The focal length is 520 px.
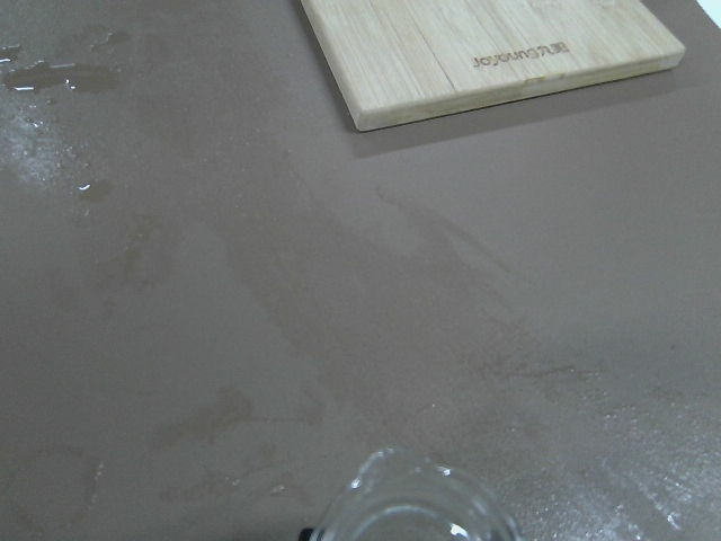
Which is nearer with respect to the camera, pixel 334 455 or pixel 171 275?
pixel 334 455

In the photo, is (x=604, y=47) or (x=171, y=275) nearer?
(x=171, y=275)

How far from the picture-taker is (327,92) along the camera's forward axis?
0.341 metres

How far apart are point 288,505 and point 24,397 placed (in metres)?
0.128

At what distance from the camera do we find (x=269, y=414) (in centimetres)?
23.3

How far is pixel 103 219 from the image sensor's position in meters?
0.282

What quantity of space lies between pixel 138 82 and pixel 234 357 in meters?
0.205

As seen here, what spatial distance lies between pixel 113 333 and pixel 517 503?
0.198 meters

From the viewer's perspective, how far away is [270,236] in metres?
0.282

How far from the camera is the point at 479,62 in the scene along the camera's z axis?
33.9cm

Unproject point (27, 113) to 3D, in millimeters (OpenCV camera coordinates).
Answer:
(-205, -96, 319)

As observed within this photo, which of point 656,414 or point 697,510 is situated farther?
point 656,414

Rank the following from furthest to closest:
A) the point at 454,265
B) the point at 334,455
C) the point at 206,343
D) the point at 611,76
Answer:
the point at 611,76 → the point at 454,265 → the point at 206,343 → the point at 334,455

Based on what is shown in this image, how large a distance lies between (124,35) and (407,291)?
272 millimetres

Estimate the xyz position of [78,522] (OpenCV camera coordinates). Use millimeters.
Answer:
(-113, 101, 206)

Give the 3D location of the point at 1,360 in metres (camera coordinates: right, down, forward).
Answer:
(-0.166, 0.042, 0.239)

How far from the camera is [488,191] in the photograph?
0.306 m

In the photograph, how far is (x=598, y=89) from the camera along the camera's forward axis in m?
0.356

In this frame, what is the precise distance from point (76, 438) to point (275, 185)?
0.161 m

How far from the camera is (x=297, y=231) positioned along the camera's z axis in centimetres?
28.4

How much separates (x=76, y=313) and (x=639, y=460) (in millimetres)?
270

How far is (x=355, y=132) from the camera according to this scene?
325 mm

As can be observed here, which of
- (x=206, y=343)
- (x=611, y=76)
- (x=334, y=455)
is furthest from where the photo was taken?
(x=611, y=76)
